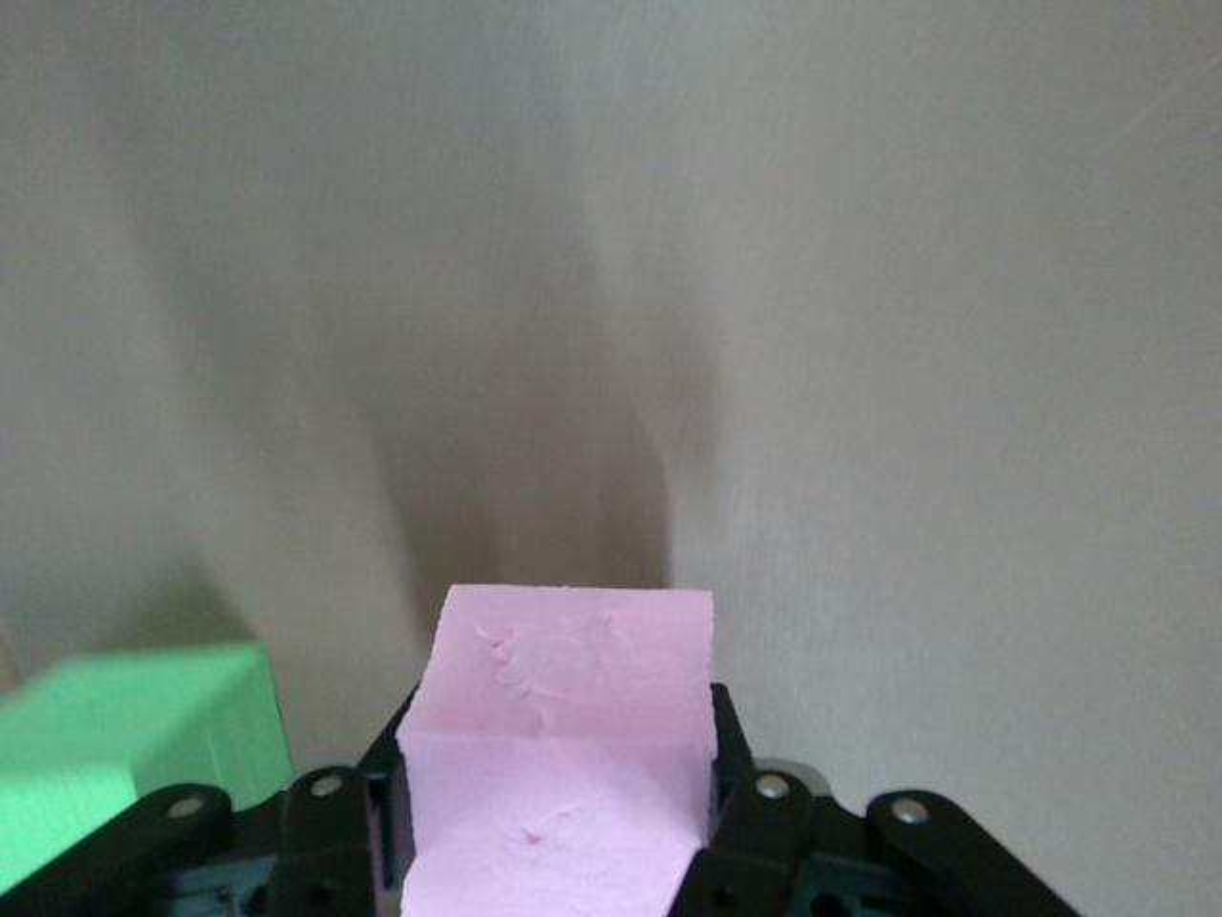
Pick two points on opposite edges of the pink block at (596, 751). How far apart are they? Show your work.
True span ≈ 5.5 cm
Endpoints: (403, 751), (715, 751)
Span in the image = 715 − 403 = 312 px
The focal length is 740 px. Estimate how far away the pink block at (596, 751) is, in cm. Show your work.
Depth = focal length × true span ÷ span in the image = 740 × 5.5 ÷ 312 = 13.0 cm
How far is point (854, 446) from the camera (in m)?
0.205
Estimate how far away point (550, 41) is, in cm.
18.3
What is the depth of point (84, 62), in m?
0.185
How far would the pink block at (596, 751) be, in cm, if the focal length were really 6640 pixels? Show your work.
Depth = focal length × true span ÷ span in the image = 6640 × 5.5 ÷ 312 = 117.1 cm
